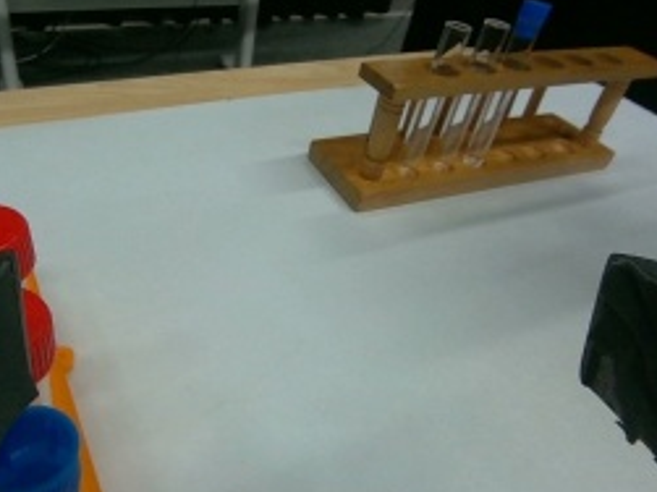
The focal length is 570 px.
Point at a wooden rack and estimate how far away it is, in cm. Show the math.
Pixel: (543, 150)
Edge pixels: (313, 145), (625, 90)
Apparent size = sqrt((625 - 313)**2 + (145 - 90)**2) = 317 px
Actual size ~ 23.8 cm
Distance from the camera = focal length * actual size / apparent size = 570 * 23.8 / 317 = 42.8 cm
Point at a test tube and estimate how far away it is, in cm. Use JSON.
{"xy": [425, 113], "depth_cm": 37.4}
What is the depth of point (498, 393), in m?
0.264
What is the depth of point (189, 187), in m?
0.362
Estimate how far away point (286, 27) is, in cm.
245.7
